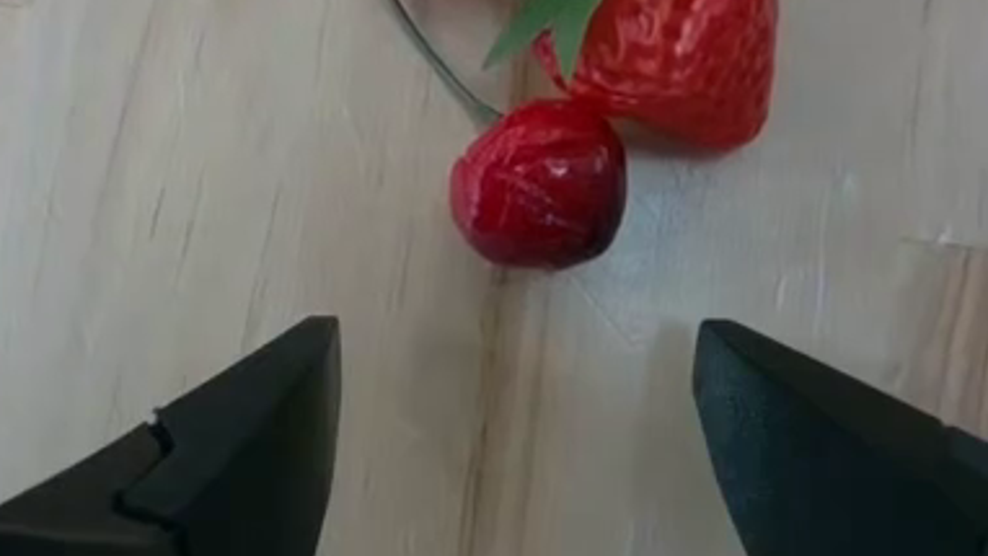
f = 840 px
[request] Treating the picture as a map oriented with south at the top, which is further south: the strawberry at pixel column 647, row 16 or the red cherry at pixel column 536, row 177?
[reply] the strawberry
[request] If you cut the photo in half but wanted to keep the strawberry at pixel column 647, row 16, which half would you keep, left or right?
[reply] right
